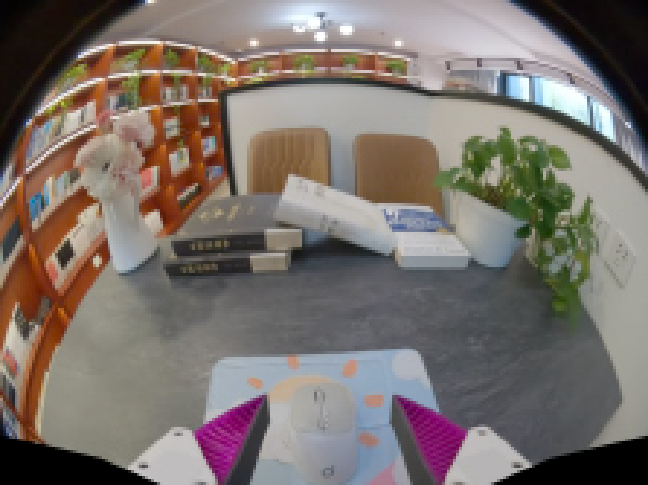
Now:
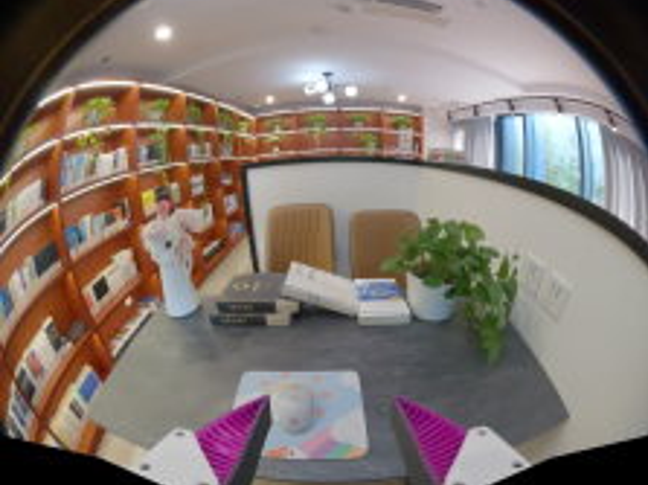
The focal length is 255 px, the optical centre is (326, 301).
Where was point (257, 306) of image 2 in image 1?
[235, 241]
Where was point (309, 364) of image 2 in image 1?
[332, 338]
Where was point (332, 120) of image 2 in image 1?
[321, 61]
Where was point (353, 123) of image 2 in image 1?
[343, 64]
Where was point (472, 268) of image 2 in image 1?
[554, 203]
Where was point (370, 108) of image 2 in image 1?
[363, 51]
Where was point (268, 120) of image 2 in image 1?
[251, 62]
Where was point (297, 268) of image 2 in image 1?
[298, 183]
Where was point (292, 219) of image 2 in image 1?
[279, 144]
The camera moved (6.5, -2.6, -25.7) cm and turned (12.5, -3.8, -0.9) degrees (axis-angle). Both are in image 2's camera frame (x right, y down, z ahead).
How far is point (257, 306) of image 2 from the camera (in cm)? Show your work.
Match in image 1: (235, 241)
Lens distortion: small
Corrected for the turn = (235, 241) rotated by (-12.5, 3.8, 0.9) degrees = (256, 297)
Parallax in y = 297 - 306 = -9 px, too small to triangulate
Depth ~ 67.2 cm
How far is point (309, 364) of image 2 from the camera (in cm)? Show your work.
Match in image 1: (332, 338)
Lens distortion: small
Corrected for the turn = (332, 338) rotated by (-12.5, 3.8, 0.9) degrees = (349, 398)
Parallax in x = 349 - 309 = 40 px
Pixels from centre = 349 - 326 = 23 px
Depth = (focal length * move right - pixels from centre * move ahead) / parallax = (255 * 6.5 - 23 * (-25.7)) / 40 = (1657.5 - (-591.1)) / 40 = 2248.6 / 40 = 56.2 cm
